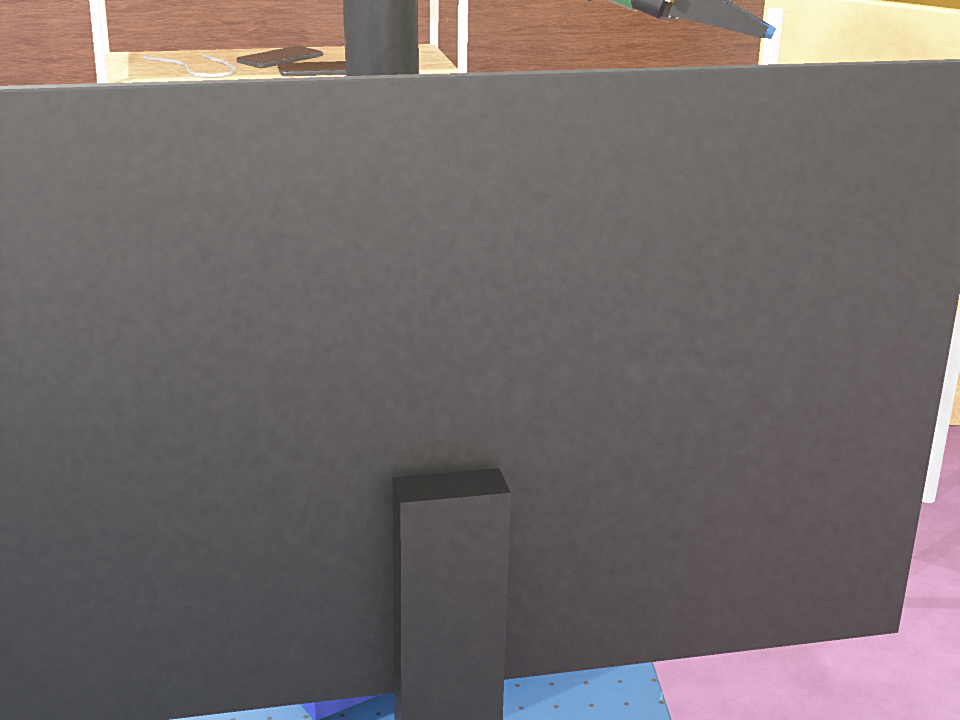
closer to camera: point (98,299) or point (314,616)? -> point (98,299)
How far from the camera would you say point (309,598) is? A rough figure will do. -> 708 mm
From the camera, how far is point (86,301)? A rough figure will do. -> 617 mm
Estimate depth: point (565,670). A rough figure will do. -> 764 mm
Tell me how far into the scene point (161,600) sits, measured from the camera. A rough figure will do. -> 690 mm
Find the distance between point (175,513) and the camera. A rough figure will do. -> 671 mm
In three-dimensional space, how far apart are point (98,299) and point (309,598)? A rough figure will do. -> 195 mm
